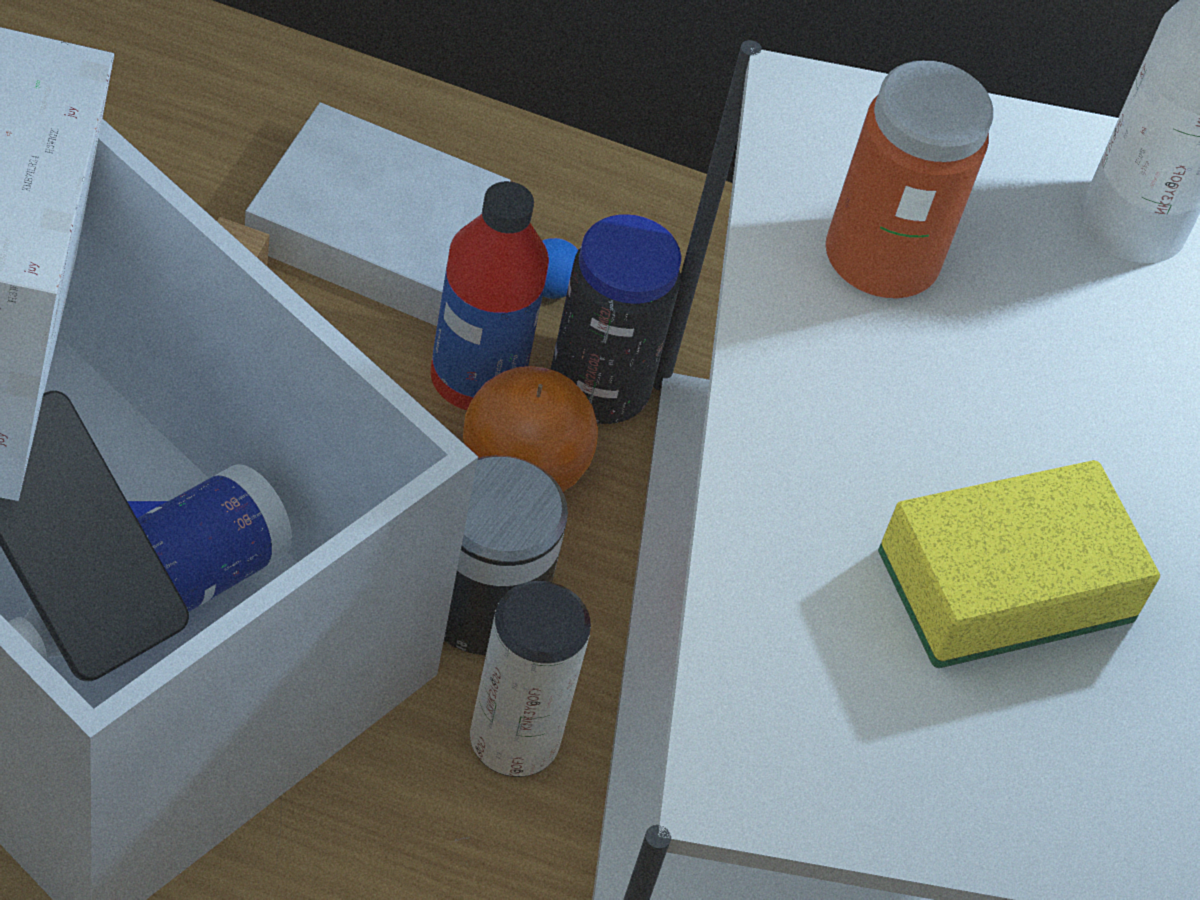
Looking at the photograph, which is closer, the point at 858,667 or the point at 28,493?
the point at 858,667

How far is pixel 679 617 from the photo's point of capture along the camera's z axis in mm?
1632

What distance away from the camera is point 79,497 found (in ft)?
4.826

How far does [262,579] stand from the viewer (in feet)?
5.302

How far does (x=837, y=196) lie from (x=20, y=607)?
53.6cm

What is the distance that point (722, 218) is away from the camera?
1847 mm

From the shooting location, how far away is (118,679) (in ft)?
5.122

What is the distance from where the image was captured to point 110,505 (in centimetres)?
147.7

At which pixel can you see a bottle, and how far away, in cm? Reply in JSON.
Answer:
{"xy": [489, 295], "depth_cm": 162.5}

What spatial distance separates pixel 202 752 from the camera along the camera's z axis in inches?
55.41

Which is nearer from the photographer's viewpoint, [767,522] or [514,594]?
[767,522]

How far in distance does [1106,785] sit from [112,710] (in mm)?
474

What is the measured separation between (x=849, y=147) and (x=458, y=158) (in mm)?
439

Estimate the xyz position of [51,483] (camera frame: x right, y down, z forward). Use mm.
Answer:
(-298, 18, 1466)

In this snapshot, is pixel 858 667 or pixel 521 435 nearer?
pixel 858 667

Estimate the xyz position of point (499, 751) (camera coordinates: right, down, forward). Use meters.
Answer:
(-0.057, 0.172, 1.542)

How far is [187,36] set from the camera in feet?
6.148

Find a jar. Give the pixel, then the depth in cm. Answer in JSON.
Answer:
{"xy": [618, 313], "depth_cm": 163.1}

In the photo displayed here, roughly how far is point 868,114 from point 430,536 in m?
0.326
